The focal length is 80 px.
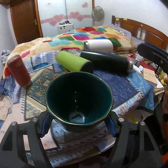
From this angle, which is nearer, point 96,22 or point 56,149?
point 56,149

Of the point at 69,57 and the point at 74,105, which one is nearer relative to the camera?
the point at 74,105

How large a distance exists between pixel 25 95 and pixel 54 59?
1.162 ft

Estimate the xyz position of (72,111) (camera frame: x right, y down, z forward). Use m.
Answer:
(-0.022, 0.056, 0.151)

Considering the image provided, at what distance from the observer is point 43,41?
1.850 ft

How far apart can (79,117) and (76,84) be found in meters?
0.068

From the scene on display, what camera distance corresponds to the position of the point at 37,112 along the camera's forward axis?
18.2 centimetres

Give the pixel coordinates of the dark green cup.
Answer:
(78,98)

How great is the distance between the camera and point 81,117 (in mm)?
147

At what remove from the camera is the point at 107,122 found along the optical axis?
8.8 centimetres

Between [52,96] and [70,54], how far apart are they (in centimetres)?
23.1

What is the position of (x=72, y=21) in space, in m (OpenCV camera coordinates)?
(-0.274, -1.638, 1.614)

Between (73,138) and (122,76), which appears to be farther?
(122,76)

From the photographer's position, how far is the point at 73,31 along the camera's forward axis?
948mm

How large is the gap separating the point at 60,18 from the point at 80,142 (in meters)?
2.281

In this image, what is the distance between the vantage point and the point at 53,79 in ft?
0.911

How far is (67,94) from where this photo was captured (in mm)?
133

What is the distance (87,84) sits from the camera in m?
0.126

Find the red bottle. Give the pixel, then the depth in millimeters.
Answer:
(18, 70), 190 millimeters
